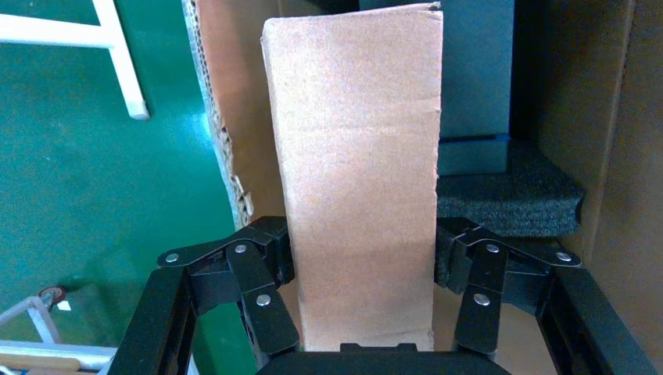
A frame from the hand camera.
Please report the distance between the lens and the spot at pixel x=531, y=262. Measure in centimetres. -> Close to 11.3 centimetres.
